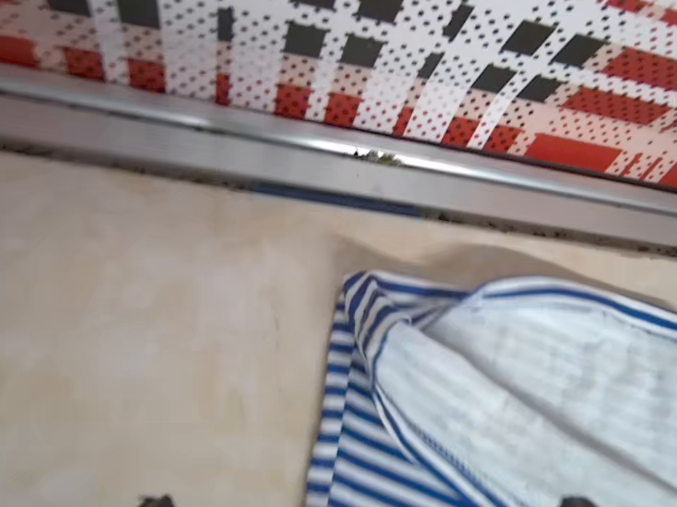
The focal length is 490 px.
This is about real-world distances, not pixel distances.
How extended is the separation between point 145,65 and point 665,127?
0.327 meters

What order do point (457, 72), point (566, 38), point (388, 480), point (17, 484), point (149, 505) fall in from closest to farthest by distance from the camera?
1. point (149, 505)
2. point (17, 484)
3. point (388, 480)
4. point (566, 38)
5. point (457, 72)

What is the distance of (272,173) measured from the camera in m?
0.268

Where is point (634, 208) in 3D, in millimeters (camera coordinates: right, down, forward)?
(208, -30, 333)

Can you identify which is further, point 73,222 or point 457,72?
point 457,72

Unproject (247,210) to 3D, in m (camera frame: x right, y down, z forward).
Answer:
(-0.045, -0.021, 0.251)

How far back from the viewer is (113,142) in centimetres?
25.2

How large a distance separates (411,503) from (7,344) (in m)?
0.185

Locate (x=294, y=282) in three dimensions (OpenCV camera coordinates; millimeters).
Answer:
(-21, 13, 245)

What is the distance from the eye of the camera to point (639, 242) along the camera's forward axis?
312 mm

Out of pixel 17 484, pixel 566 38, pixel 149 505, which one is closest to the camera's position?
pixel 149 505

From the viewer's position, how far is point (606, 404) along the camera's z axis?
0.265 metres

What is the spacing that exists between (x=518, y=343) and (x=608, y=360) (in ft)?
0.191

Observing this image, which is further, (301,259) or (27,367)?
(301,259)

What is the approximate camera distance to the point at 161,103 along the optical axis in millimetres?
277

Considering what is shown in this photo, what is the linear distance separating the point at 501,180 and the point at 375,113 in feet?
0.298

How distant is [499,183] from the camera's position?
0.313 meters

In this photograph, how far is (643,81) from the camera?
27.7cm

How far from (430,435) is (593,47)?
206mm

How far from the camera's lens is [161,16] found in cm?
23.9

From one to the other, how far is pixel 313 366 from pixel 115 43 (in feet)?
0.602

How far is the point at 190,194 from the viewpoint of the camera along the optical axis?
246 millimetres

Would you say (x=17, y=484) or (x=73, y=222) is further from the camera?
(x=73, y=222)
